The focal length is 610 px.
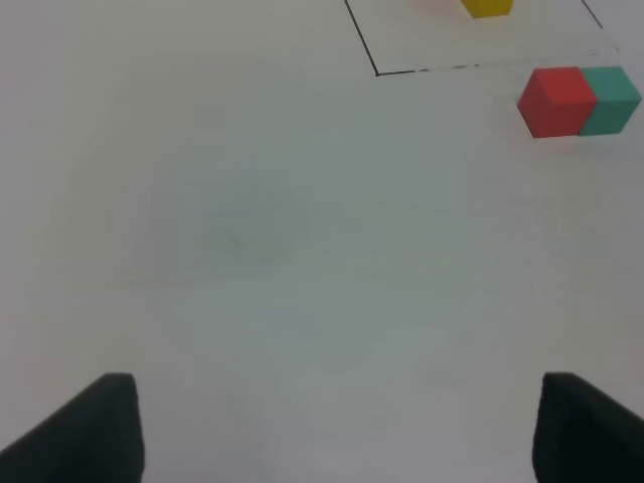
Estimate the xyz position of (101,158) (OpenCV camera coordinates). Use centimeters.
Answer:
(-15.6, -5.7, 43.8)

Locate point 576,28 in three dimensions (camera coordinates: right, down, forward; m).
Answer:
(0.232, -0.191, 0.563)

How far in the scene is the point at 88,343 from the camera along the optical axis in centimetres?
35.7

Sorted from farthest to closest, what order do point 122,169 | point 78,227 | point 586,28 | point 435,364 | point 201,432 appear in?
point 586,28 > point 122,169 > point 78,227 > point 435,364 > point 201,432

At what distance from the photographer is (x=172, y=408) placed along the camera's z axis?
13.30 inches

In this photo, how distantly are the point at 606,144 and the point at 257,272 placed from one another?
293 mm

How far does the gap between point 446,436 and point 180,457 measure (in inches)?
5.65

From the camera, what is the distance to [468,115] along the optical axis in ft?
1.604

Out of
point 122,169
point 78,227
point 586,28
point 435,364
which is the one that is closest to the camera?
point 435,364

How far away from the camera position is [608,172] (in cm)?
46.3

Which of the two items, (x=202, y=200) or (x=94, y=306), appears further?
(x=202, y=200)

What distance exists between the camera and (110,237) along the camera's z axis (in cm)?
40.0

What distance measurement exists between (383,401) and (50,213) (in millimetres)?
247

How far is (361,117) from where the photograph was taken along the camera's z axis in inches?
18.90

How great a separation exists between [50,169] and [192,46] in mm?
161

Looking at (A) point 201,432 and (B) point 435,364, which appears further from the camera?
(B) point 435,364

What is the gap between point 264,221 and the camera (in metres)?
0.416

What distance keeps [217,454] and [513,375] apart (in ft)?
0.575

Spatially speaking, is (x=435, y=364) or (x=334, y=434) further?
(x=435, y=364)

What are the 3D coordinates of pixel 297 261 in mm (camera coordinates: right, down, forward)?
(-15, 15, 399)

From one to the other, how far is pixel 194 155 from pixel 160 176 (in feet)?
0.099

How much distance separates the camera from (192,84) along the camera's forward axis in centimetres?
48.7

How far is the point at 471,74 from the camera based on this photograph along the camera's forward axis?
517mm
